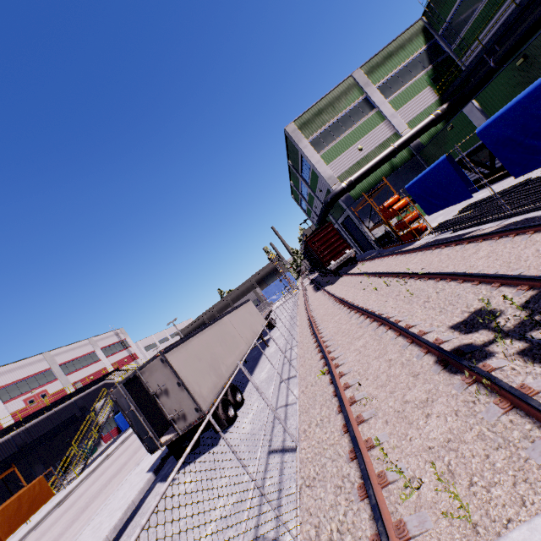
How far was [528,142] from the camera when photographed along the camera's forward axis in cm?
737

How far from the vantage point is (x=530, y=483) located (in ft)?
8.25

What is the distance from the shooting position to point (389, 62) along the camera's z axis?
2578cm

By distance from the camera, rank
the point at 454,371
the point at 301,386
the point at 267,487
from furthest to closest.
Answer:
the point at 301,386 → the point at 267,487 → the point at 454,371

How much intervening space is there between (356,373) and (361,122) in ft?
87.1

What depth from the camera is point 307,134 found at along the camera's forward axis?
26.6m

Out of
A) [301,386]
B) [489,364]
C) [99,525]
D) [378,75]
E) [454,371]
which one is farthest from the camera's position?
[378,75]

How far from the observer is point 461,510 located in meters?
2.68

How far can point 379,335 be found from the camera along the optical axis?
7.70 meters

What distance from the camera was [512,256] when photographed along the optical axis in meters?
6.58

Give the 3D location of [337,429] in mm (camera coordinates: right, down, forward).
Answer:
(1265, 2998, 5090)

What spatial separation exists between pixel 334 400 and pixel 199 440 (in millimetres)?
8164

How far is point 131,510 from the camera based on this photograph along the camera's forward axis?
9062 mm

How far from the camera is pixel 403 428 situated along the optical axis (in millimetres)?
4086

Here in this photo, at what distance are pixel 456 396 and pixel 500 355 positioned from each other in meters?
1.00

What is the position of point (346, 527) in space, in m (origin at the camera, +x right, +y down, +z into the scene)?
(0.92, 3.13, 3.29)

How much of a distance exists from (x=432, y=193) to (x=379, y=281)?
15.4 ft

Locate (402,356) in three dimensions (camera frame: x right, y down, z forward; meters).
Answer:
(2.87, 1.86, 5.86)

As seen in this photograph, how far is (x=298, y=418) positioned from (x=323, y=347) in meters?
3.31

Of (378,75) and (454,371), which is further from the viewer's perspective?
(378,75)

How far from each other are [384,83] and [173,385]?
31.0 metres

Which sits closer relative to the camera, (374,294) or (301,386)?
(301,386)
